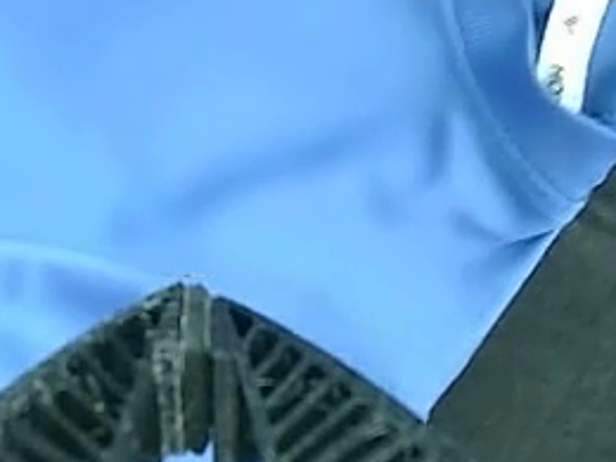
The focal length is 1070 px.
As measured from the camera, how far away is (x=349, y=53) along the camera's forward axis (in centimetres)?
25.3

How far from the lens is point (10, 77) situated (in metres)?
0.240

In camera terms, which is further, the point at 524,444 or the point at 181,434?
the point at 524,444

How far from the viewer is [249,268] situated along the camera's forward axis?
0.841 ft

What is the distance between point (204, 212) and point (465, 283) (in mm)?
65

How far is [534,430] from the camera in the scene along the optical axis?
27.5cm

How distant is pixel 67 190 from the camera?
0.811 ft

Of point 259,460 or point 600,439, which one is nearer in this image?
point 259,460

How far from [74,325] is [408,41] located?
10.2 cm

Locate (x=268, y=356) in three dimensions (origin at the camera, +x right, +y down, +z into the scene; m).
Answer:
(-0.004, 0.014, 0.121)

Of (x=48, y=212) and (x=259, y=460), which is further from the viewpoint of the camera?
(x=48, y=212)

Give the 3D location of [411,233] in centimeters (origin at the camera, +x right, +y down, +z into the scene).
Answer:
(2.5, 0.1, 25.9)

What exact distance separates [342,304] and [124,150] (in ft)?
0.211

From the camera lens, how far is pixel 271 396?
0.367 ft

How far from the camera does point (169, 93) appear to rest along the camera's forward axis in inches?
9.79

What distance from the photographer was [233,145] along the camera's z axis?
25.3 cm

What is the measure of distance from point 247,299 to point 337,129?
46 mm

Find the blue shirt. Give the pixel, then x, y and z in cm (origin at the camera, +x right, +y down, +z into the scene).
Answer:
[91,48], at (-5.0, -4.2, 24.3)
